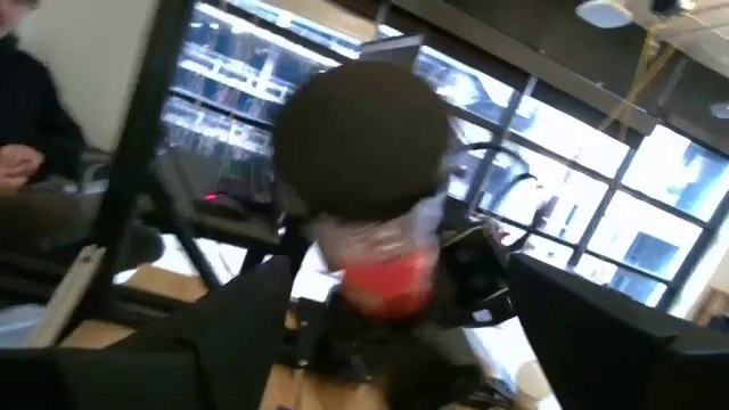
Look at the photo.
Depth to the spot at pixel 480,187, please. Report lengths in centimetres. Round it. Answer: Roughly 374 cm.
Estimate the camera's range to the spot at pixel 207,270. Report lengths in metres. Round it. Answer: Roughly 0.52 m.
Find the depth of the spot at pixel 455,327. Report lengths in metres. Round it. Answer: Roughly 0.18 m.
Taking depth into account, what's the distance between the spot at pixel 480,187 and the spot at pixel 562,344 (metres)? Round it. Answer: Roughly 3.81 m.
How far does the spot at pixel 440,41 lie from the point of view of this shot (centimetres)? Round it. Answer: Roughly 329 cm.
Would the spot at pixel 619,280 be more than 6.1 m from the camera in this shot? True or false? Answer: False.
